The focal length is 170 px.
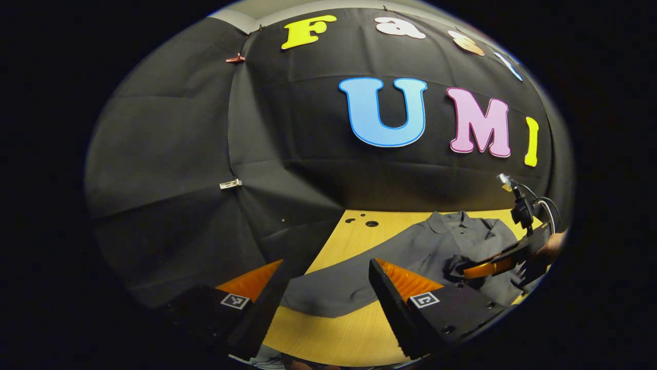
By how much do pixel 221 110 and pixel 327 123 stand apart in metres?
0.443

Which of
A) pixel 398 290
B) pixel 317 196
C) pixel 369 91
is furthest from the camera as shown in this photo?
pixel 317 196

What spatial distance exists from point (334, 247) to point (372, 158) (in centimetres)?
39.6

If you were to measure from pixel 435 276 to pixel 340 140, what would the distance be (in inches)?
23.53

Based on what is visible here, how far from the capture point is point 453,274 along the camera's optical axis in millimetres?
241

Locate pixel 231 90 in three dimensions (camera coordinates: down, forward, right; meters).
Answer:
(-0.490, 0.500, -0.421)

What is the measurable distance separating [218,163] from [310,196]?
0.426 m

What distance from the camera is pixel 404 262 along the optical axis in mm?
364

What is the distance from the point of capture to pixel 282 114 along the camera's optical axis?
0.613m

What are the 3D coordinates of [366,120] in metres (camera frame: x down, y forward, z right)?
(-0.286, 0.546, 0.142)

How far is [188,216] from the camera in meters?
0.380

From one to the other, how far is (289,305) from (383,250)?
1.018 feet

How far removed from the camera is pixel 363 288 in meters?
0.297

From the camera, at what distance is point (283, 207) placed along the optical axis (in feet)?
2.327

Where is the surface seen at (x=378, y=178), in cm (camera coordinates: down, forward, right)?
(-5.1, 64.5, 20.3)

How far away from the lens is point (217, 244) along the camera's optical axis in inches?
18.54

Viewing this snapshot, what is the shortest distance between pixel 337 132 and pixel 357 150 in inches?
4.36

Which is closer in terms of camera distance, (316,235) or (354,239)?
(354,239)

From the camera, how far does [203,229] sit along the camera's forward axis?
426mm

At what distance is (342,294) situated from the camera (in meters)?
0.284

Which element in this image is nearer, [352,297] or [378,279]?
[378,279]

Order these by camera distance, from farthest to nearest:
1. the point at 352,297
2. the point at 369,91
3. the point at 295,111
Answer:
the point at 295,111, the point at 369,91, the point at 352,297

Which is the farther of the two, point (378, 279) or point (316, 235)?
point (316, 235)
